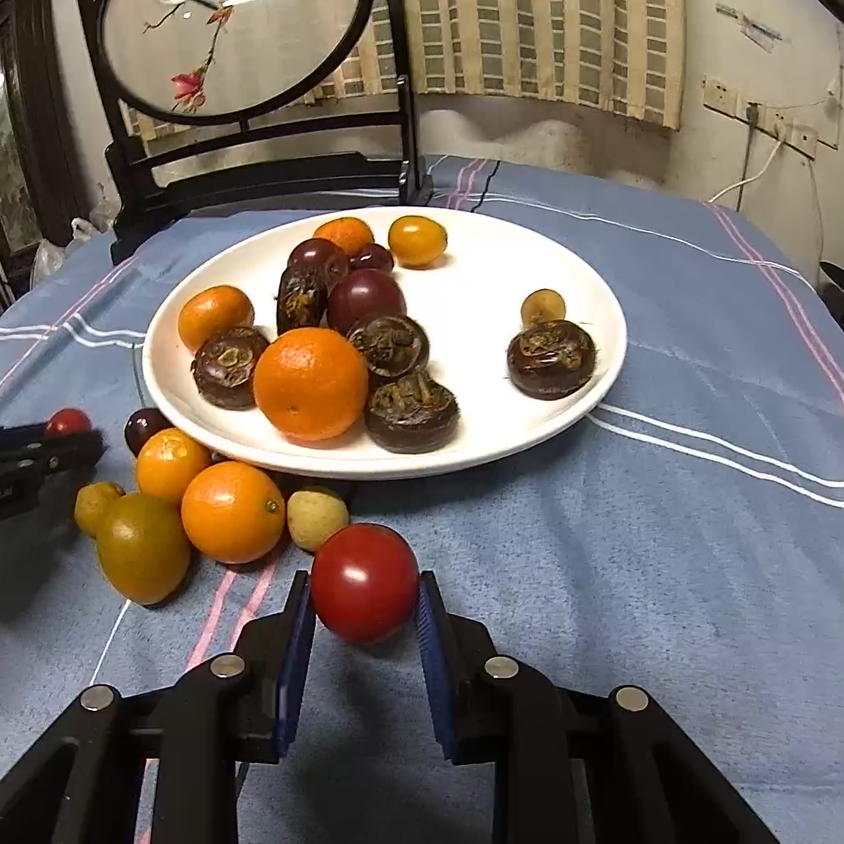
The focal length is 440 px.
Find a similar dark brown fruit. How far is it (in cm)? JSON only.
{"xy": [412, 414], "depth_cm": 16.2}
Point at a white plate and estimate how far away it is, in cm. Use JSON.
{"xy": [468, 302], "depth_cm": 24.4}
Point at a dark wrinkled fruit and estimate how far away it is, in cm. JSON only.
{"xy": [550, 360], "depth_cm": 17.1}
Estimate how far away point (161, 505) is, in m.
0.145
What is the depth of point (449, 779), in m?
0.104
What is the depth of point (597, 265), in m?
0.281
